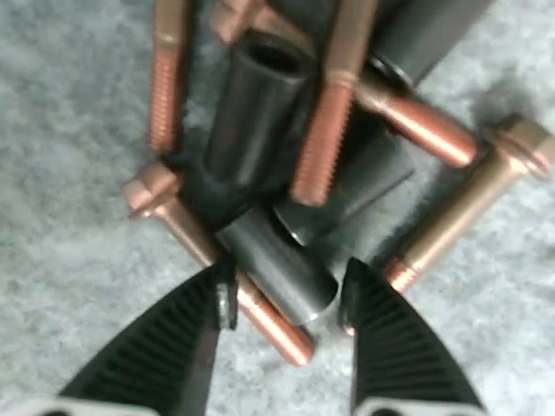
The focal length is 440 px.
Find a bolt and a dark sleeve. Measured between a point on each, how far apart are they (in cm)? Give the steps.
Bolt: at (189, 225), depth: about 11.6 cm
Dark sleeve: at (277, 271), depth: about 11.2 cm
Difference across the image: about 2.6 cm
Depth difference = 11.6 - 11.2 = 0.4 cm
Total distance = sqrt(difference across the image^2 + depth difference^2) = sqrt(2.6^2 + 0.4^2) = 2.6 cm
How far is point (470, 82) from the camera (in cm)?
10.1
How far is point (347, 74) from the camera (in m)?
0.091
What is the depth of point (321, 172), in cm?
9.7
